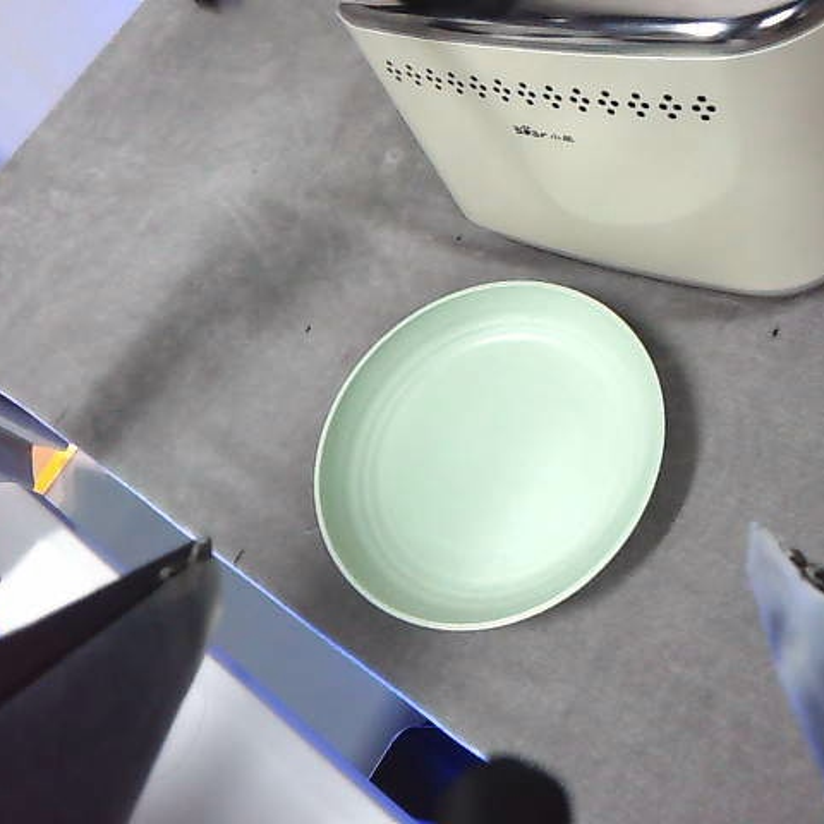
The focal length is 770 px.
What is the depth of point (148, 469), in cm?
52.6
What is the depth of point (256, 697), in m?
0.421
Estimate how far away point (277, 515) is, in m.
0.470
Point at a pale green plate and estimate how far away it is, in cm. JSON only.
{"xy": [488, 462], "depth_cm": 42.6}
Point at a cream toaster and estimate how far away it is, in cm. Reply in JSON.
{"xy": [713, 145], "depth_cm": 31.0}
